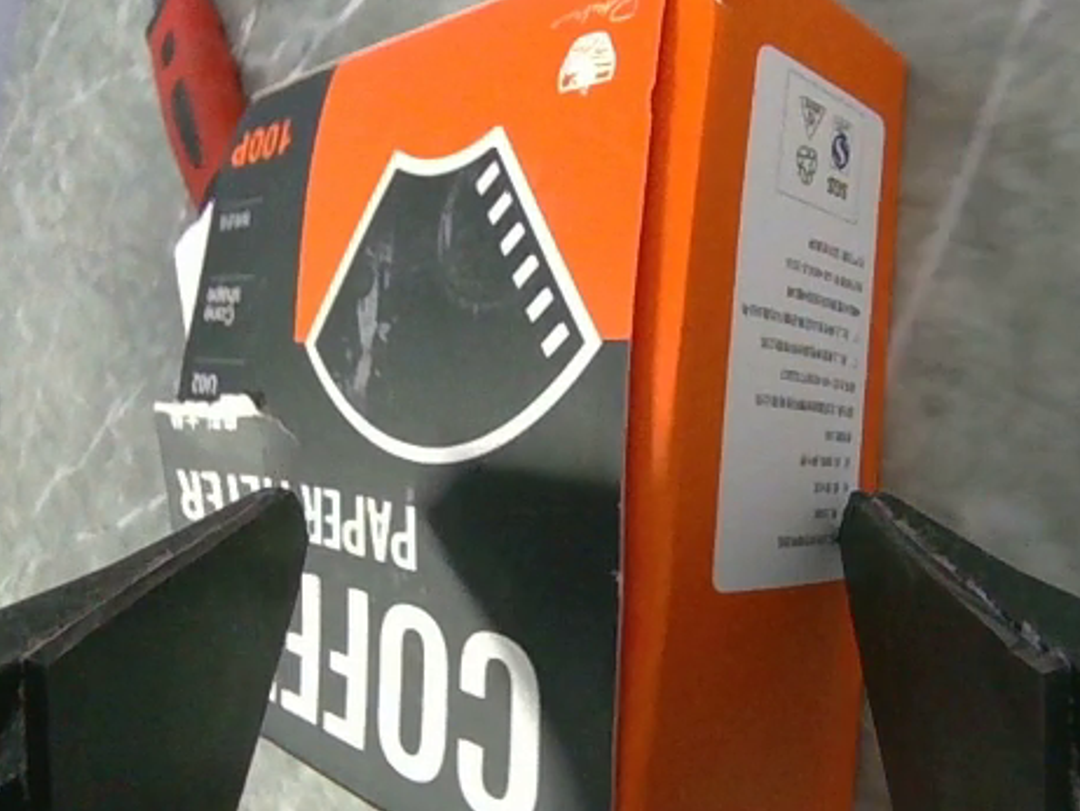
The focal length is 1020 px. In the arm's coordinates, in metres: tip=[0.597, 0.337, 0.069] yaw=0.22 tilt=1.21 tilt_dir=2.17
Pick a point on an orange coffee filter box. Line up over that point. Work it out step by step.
Orange coffee filter box: at (537, 460)
Going straight down, the gripper lands at: (571, 512)
Error right in the picture ≈ 0.007 m (measured in the arm's xy plane; from this camera angle, the point appears left of the landing spot)
Error up in the picture ≈ 0.006 m
Picture right, in the arm's axes = (cos(yaw), sin(yaw)) = (cos(0.22), sin(0.22)) = (0.976, 0.218)
Picture up, in the arm's axes = (-sin(yaw), cos(yaw)) = (-0.218, 0.976)
Move = error right * picture right + error up * picture up = 0.007 * (0.976, 0.218) + 0.006 * (-0.218, 0.976) = (0.006, 0.007) m
New position = tip + move = (0.597, 0.337) + (0.006, 0.007) = (0.603, 0.344) m
Length of the move = sqrt(0.006^2 + 0.007^2) = 0.009 m
Lined up to begin with (within 0.02 m)? 0.009 < 0.02, so yes
